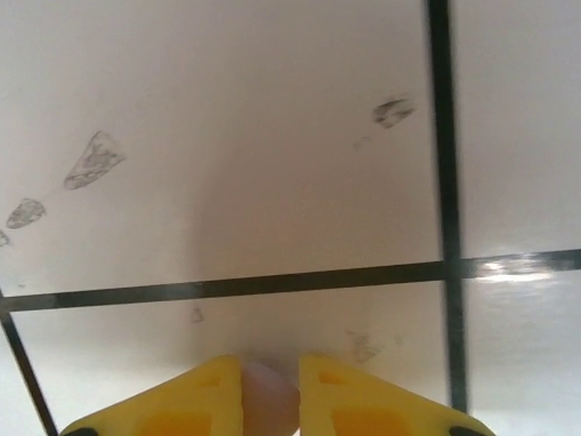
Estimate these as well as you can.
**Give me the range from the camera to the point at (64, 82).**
3.2 in from the camera.

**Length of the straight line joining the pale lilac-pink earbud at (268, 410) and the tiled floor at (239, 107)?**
2.3 in

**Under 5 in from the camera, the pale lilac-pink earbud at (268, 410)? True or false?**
true

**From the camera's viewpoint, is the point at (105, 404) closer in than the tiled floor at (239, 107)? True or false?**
false

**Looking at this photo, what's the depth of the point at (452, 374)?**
About 3.7 in.

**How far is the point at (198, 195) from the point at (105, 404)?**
Estimated: 2.4 in.

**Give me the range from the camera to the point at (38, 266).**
It's about 3.8 in away.

